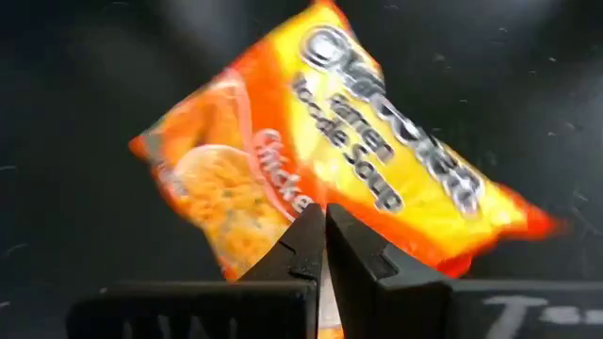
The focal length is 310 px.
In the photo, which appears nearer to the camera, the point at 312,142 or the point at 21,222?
the point at 312,142

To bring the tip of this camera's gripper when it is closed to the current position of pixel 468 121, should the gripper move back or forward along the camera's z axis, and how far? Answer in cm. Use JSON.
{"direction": "forward", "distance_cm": 3.7}

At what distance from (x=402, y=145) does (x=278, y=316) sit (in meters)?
0.10

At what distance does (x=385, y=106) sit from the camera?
124mm

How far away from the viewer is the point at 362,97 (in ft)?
0.41

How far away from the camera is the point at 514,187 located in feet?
0.45

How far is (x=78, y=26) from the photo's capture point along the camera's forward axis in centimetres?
19.1

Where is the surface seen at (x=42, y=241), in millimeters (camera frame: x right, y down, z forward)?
(-136, 39, 162)

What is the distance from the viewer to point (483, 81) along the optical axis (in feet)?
0.49

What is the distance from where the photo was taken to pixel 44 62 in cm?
18.8

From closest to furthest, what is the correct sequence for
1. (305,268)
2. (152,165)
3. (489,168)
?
(305,268), (489,168), (152,165)

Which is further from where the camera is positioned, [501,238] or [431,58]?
[431,58]

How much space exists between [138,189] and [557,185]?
0.20 metres

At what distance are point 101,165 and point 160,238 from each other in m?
0.06

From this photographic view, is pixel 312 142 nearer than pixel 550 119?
Yes

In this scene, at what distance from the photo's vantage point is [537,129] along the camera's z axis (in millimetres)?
141

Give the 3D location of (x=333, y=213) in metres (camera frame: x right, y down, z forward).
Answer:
(0.010, 0.014, 0.095)

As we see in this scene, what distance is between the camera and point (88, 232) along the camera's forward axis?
6.28 inches

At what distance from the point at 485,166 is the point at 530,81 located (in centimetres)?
4.8

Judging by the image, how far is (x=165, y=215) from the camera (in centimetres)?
15.6

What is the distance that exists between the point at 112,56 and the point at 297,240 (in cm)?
17.5

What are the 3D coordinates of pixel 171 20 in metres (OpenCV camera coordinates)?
(-0.076, -0.088, 0.182)

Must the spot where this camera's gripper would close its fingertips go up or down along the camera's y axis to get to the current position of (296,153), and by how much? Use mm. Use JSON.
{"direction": "up", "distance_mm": 24}

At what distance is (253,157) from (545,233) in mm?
128

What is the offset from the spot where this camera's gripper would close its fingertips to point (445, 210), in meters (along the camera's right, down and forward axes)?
(0.044, -0.003, 0.006)

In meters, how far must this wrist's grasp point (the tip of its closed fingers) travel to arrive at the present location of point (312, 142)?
0.03

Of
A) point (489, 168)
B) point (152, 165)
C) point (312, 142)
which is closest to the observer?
point (312, 142)
